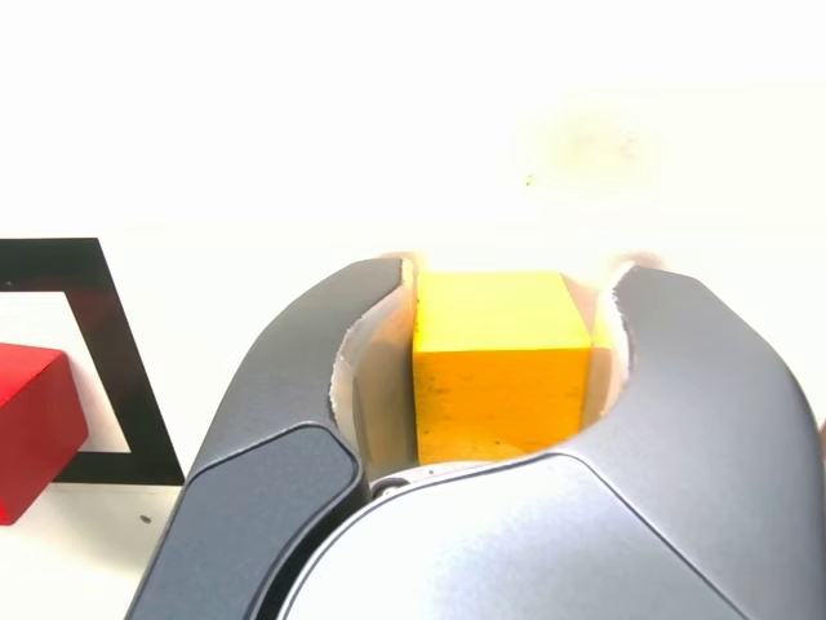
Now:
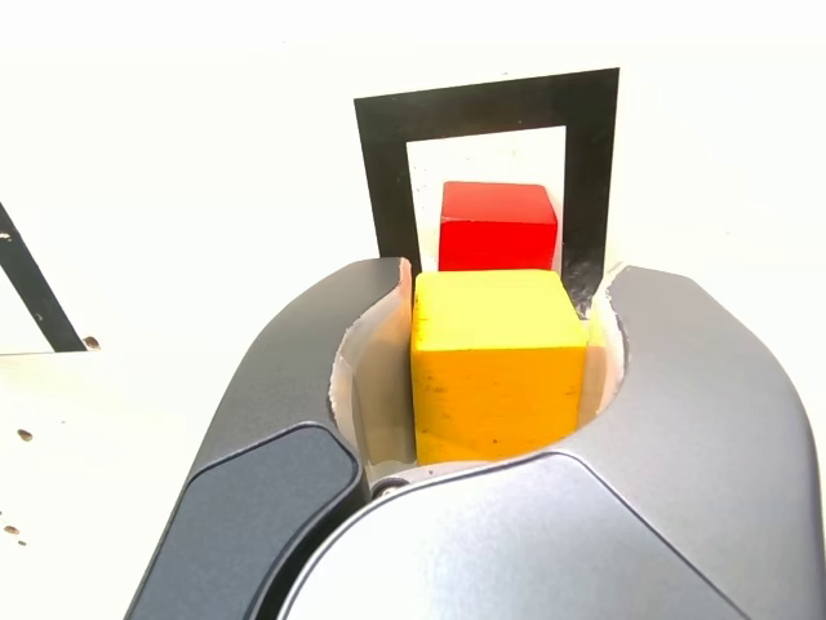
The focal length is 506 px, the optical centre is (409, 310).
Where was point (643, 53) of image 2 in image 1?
[120, 225]
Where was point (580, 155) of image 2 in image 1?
[94, 324]
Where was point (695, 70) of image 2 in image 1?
[185, 248]
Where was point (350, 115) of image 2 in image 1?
out of view
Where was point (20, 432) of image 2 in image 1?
out of view
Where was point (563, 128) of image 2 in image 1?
[63, 294]
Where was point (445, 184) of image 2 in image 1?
out of view
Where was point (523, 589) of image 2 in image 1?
on the gripper
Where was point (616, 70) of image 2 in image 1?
[97, 240]
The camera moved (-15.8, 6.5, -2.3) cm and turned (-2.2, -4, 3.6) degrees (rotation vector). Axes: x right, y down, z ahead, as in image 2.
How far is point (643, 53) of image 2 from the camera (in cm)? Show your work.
Same point in image 1: (120, 225)
Lens distortion: small
Without the rotation = (120, 225) rotated by (2.2, 4, -3.6) degrees = (158, 225)
Parallax in x = 158 - 643 = -485 px
Pixels from centre = 158 - 409 = -251 px
Depth = (focal length * move right - pixels from centre * move ahead) / parallax = (506 * (-15.8) - (-251) * (-2.3)) / (-485) = (-7994.8 - 577.3) / (-485) = -8572.1 / (-485) = 17.7 cm
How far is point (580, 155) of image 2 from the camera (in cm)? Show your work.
Same point in image 1: (94, 324)
Lens distortion: small
Without the rotation = (94, 324) rotated by (2.2, 4, -3.6) degrees = (142, 322)
Parallax in x = 142 - 580 = -438 px
Pixels from centre = 142 - 409 = -267 px
Depth = (focal length * move right - pixels from centre * move ahead) / parallax = (506 * (-15.8) - (-267) * (-2.3)) / (-438) = (-7994.8 - 614.1) / (-438) = -8608.9 / (-438) = 19.7 cm
